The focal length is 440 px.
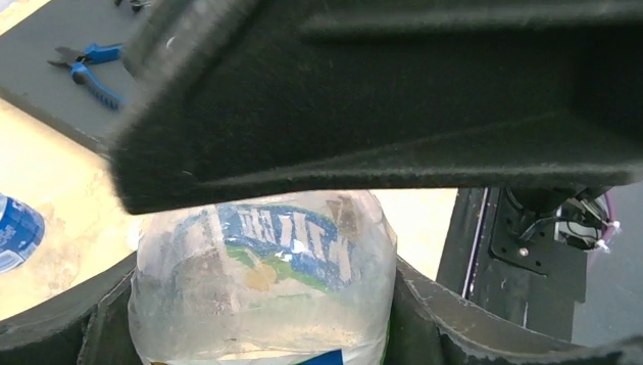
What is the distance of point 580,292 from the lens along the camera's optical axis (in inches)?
20.25

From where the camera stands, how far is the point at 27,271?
1.454 ft

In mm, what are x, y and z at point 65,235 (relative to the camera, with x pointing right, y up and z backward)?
(-282, -59, -468)

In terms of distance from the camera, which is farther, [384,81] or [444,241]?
[444,241]

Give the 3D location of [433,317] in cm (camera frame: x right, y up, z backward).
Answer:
(2.0, -2.5, -8.3)

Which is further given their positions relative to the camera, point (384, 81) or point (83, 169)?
point (83, 169)

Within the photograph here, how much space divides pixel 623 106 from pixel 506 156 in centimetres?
1.8

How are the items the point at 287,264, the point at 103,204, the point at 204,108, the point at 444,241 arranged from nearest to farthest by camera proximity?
the point at 204,108 < the point at 287,264 < the point at 103,204 < the point at 444,241

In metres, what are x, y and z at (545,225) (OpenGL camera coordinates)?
(0.270, -0.052, -0.549)

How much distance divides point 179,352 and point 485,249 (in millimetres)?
491

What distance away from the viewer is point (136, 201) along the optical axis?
0.062 meters

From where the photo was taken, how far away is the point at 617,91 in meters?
0.065

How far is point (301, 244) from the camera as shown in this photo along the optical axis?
9.5 centimetres

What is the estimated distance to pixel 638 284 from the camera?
530 millimetres

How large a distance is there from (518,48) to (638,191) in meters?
0.664

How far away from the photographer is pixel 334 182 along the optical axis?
0.064 meters

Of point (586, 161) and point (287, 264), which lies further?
point (287, 264)

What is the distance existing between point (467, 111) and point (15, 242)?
376 millimetres

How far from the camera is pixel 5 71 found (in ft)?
1.676

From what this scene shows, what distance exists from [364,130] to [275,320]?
5.0 centimetres

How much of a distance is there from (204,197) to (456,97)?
0.039 metres

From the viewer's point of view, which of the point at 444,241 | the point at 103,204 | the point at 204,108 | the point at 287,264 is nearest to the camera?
the point at 204,108

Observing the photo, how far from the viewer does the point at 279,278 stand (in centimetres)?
9.3
